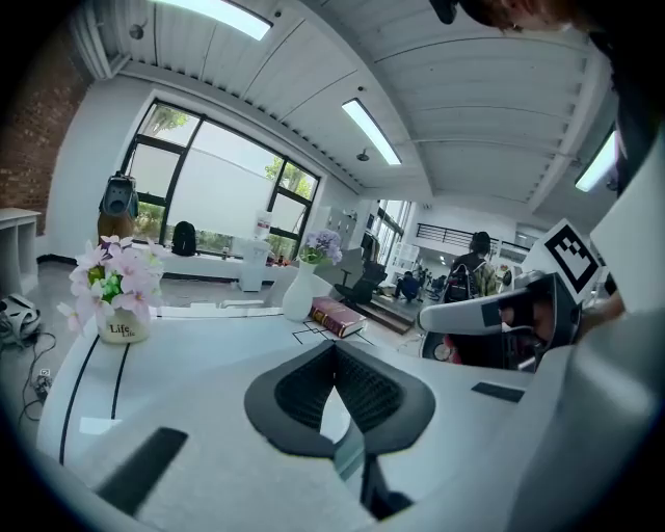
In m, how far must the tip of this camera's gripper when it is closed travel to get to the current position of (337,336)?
0.412

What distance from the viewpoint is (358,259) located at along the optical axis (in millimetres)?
3515

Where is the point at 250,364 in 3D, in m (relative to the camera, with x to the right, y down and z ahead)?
(-0.165, 0.202, 0.265)

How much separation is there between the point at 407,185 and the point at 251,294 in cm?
378.3

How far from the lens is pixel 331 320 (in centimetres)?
49.9

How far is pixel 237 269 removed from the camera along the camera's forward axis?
7.720 ft

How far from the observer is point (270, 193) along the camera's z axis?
8.897ft

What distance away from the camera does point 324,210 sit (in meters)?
3.080

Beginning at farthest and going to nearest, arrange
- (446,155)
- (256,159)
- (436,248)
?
1. (436,248)
2. (256,159)
3. (446,155)

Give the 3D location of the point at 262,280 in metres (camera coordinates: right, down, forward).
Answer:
(-1.151, 0.256, 2.446)

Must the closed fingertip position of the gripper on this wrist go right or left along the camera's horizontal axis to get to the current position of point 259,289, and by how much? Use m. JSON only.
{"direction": "left", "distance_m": 1.227}

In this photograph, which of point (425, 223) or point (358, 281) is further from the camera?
point (425, 223)

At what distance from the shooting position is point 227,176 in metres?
2.102

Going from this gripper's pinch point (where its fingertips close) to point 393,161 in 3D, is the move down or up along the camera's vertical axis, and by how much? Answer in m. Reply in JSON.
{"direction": "up", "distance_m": 1.506}

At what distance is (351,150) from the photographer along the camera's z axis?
248.1cm

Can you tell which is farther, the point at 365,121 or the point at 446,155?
the point at 446,155

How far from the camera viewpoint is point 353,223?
140.04 inches

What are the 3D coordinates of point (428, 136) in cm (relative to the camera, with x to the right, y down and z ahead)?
(128.3, -171.2, 155.7)

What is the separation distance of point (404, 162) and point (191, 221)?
12.037 ft

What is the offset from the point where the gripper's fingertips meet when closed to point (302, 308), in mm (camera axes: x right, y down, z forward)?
(-106, 91, 394)

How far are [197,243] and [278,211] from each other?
159.8 cm

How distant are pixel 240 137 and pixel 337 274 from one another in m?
3.016

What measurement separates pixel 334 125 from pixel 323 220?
66.94 inches

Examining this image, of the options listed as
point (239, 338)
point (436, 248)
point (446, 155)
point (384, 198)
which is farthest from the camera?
point (436, 248)

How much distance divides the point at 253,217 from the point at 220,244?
0.745 metres

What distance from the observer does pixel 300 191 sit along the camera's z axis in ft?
10.374

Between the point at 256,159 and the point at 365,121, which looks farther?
the point at 256,159
